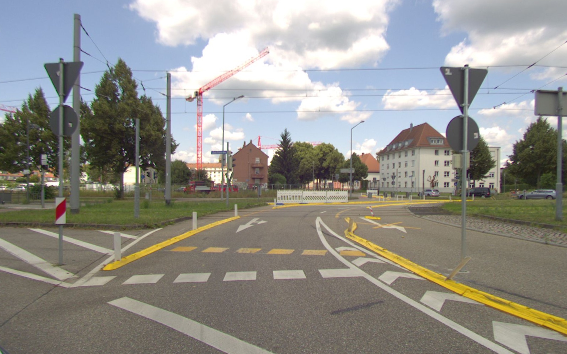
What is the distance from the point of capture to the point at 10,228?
1215 cm

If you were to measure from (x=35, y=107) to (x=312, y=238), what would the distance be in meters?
43.6

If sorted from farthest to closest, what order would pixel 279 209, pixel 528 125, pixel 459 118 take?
pixel 528 125, pixel 279 209, pixel 459 118

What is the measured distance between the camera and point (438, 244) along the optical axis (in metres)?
7.83

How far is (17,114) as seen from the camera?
128 feet

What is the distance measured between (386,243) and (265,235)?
3188 millimetres

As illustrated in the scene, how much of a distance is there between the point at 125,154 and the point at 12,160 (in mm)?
14798

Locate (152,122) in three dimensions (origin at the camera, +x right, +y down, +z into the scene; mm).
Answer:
(-14064, -5701, 38204)

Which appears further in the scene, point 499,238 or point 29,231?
point 29,231

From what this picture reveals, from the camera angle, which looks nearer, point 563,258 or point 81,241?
point 563,258

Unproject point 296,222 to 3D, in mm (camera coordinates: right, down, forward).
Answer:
(483, 1646, 12991)

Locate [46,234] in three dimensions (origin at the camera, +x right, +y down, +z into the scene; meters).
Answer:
(-7.00, 1.66, 10.44)

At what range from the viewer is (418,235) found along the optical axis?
9257 millimetres

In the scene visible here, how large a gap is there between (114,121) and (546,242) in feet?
125

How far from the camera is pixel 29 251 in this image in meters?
7.69

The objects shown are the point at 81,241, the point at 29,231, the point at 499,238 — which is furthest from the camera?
the point at 29,231

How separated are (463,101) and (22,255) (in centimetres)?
901

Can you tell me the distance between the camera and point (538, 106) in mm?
10895

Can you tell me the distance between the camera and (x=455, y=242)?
7969 mm

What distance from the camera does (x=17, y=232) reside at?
11.1 meters

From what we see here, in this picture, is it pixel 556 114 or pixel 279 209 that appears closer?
pixel 556 114

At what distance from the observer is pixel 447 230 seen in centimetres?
1020

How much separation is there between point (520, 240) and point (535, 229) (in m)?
1.74
